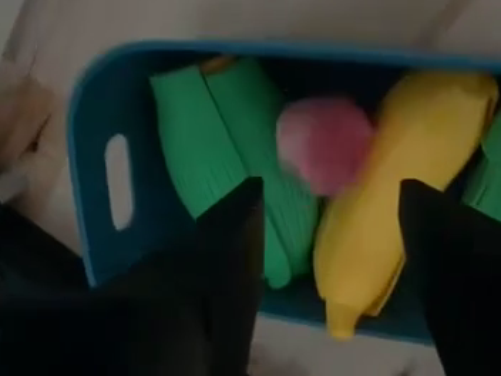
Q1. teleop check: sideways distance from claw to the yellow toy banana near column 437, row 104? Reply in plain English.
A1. Measured left/right from the fingertips, the yellow toy banana near column 437, row 104 sits 29 millimeters to the right.

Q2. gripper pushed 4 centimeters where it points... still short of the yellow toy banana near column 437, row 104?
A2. No

